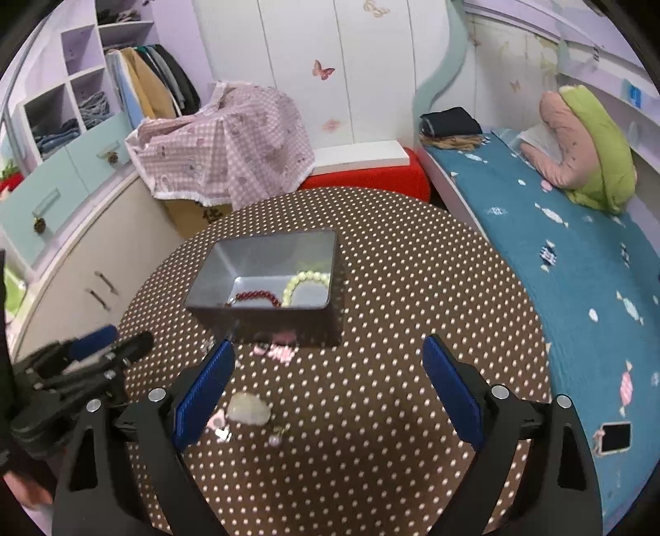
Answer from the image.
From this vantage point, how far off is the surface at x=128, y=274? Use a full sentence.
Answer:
The estimated depth of the surface at x=128, y=274 from the camera is 75.5 centimeters.
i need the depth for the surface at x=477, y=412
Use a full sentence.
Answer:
The estimated depth of the surface at x=477, y=412 from the camera is 6.0 centimeters.
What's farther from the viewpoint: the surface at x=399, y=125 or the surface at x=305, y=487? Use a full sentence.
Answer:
Of the surface at x=399, y=125 and the surface at x=305, y=487, the one sitting further away is the surface at x=399, y=125.
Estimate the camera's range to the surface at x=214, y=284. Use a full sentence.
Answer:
The distance from the camera to the surface at x=214, y=284 is 27.5 centimeters.
